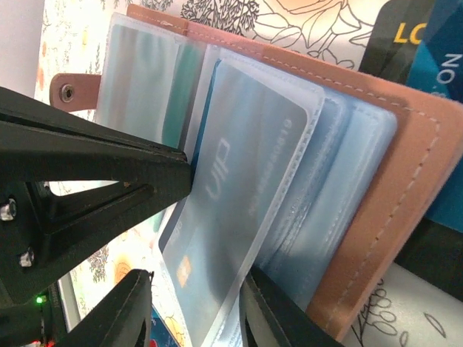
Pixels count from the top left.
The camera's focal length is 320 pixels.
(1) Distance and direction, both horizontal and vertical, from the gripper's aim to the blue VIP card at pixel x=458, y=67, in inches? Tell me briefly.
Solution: Approximately 1.9 inches to the right and 2.5 inches up.
